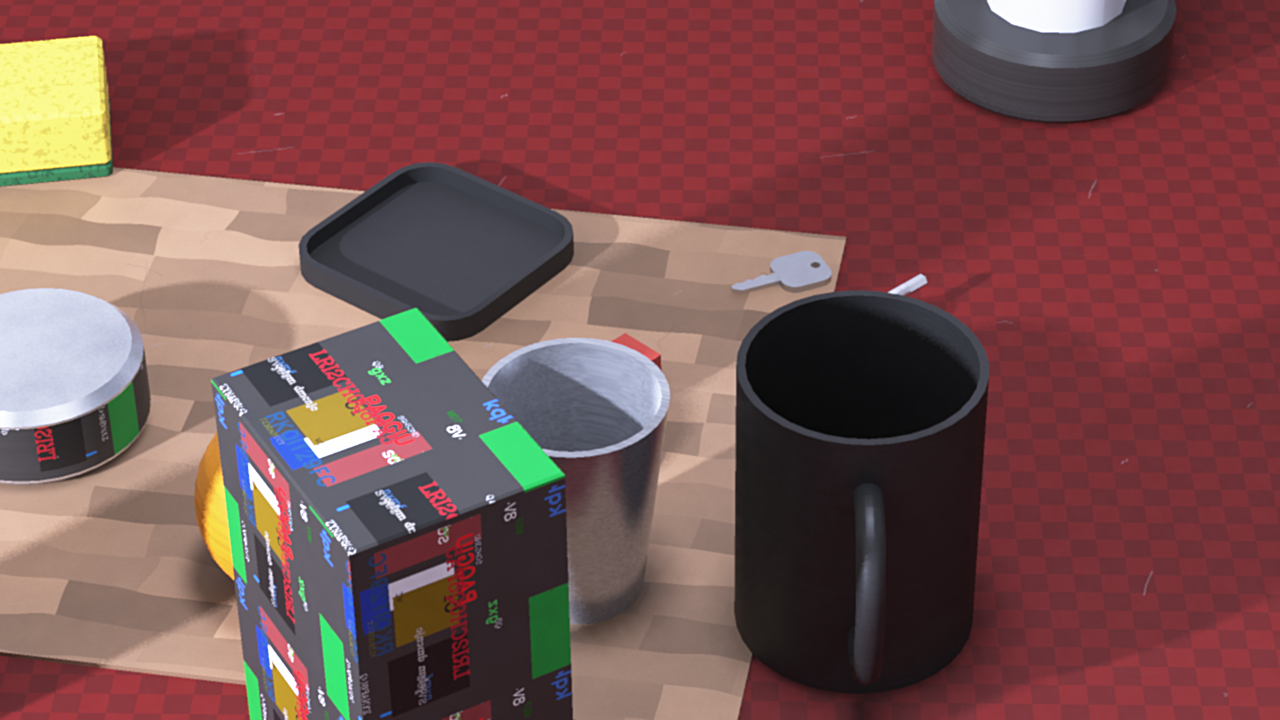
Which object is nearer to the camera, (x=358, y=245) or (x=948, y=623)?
(x=948, y=623)

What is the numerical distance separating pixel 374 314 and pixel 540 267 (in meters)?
0.069

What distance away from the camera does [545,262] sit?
4.363 ft

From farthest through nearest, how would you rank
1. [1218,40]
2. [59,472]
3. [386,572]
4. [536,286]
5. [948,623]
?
1. [1218,40]
2. [536,286]
3. [59,472]
4. [948,623]
5. [386,572]

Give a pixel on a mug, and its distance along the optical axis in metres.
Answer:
(858, 512), 1.074 metres

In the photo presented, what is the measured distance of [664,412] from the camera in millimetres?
1132

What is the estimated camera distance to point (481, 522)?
96.6 centimetres

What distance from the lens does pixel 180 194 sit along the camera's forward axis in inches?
54.69

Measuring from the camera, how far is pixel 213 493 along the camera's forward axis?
3.777ft

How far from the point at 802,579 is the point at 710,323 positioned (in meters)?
0.216

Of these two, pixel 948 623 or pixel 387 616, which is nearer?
pixel 387 616

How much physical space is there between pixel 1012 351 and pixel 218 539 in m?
0.335

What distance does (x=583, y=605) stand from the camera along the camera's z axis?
1.166 meters

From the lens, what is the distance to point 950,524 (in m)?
1.112

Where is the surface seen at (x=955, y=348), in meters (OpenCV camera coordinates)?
(0.108, -0.004, 1.131)

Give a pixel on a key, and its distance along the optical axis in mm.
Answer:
[791,274], 1334 mm

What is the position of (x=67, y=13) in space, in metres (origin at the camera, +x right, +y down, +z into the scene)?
(-0.262, -0.159, 1.509)

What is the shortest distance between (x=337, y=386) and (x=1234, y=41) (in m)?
0.611

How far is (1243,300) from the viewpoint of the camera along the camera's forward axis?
52.15 inches
